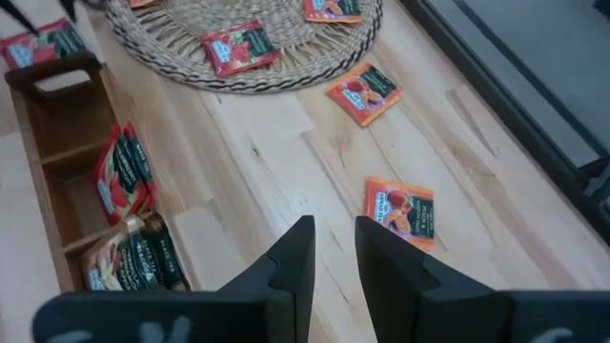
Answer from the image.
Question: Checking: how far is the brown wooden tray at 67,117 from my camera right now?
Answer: About 30.0 cm.

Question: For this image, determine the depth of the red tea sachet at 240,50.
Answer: About 35.9 cm.

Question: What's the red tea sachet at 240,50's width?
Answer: About 7.4 cm.

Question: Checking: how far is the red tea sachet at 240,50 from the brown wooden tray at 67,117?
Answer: About 18.9 cm.

